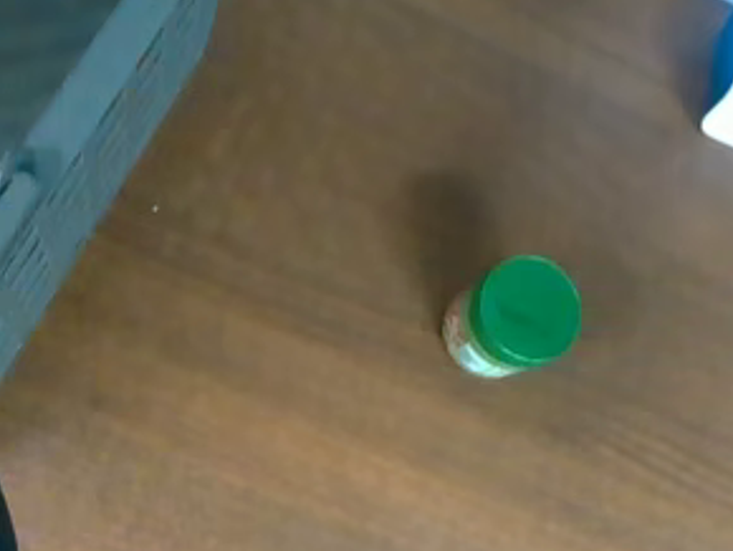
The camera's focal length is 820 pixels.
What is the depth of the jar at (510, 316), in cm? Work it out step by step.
Actual size ≈ 6.0 cm
Endpoints: (489, 274), (535, 364)
Apparent size = √((535 − 489)² + (364 − 274)²) = 101 px
Distance from the camera = focal length × actual size ÷ apparent size = 820 × 6.0 ÷ 101 = 48.7 cm
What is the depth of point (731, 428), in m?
0.612
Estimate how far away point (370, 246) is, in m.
0.580
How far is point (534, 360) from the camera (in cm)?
48.8
